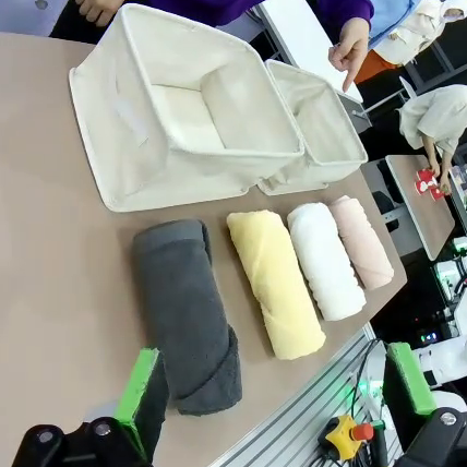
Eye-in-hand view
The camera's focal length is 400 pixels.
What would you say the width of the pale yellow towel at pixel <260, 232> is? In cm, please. Looks like 7.1 cm.
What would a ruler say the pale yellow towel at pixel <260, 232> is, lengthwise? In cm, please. About 21.0 cm.
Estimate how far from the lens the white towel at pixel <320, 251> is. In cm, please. Roughly 66.5 cm.
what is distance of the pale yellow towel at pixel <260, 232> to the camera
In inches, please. 21.6 in or so.
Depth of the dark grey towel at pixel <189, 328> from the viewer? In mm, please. Estimated at 386 mm.
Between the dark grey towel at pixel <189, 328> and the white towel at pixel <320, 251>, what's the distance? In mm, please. They're about 333 mm apart.
